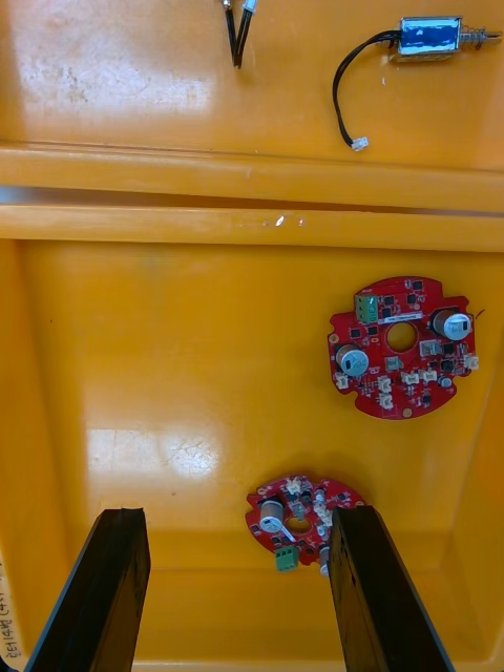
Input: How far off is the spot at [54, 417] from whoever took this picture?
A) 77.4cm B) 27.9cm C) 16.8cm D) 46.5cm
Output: B) 27.9cm
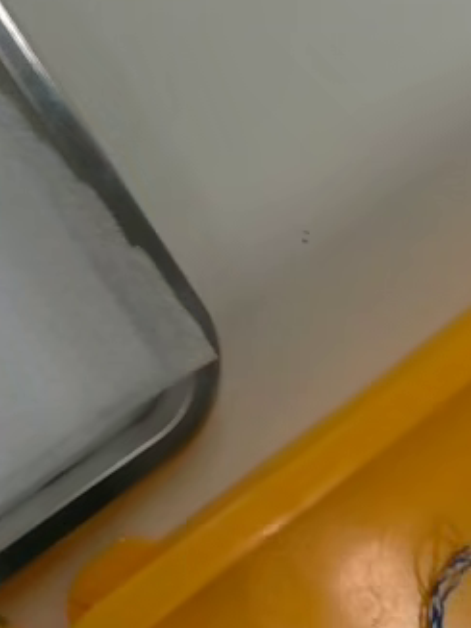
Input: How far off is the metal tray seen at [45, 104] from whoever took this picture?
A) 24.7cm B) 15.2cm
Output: A) 24.7cm
